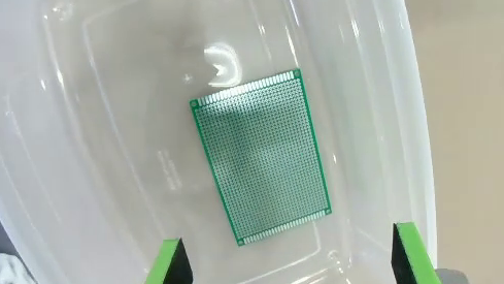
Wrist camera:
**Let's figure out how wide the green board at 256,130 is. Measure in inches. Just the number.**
3.1

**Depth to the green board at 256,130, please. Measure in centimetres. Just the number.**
26.5

